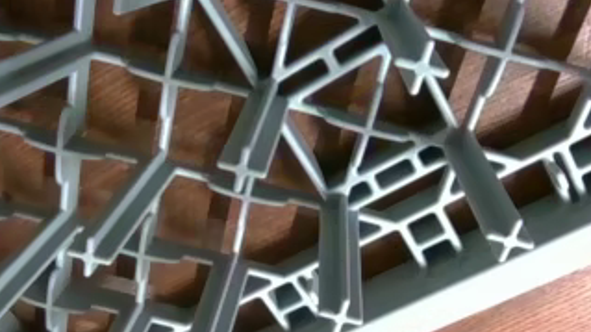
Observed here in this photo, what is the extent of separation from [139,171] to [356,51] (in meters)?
0.092

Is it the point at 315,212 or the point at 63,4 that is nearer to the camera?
the point at 63,4

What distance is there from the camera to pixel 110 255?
19.9 cm

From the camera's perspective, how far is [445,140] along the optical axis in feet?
0.748

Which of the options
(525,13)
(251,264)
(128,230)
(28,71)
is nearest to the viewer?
(28,71)

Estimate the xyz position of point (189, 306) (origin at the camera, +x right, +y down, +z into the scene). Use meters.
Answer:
(-0.051, 0.067, 0.282)

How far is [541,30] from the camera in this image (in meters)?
0.231

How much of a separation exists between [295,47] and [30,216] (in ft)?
0.434

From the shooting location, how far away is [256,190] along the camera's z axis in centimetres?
24.1

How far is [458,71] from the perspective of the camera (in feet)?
0.774

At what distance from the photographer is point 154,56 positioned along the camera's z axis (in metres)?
0.240

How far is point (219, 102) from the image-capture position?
0.247 m

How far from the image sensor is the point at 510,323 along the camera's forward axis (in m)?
0.277

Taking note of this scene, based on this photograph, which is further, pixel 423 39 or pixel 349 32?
pixel 349 32

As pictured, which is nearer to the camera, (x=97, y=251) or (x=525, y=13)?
(x=97, y=251)

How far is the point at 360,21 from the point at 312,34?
0.068 feet

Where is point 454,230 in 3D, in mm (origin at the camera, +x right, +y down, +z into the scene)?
(66, 27, 249)

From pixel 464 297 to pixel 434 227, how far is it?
0.031 metres

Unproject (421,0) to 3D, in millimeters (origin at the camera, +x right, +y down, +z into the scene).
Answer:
(46, -60, 229)

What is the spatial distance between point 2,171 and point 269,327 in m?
0.139

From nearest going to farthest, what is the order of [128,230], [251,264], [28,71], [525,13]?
[28,71]
[128,230]
[525,13]
[251,264]

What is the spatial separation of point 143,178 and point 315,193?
0.069 metres

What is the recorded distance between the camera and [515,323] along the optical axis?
0.277 meters
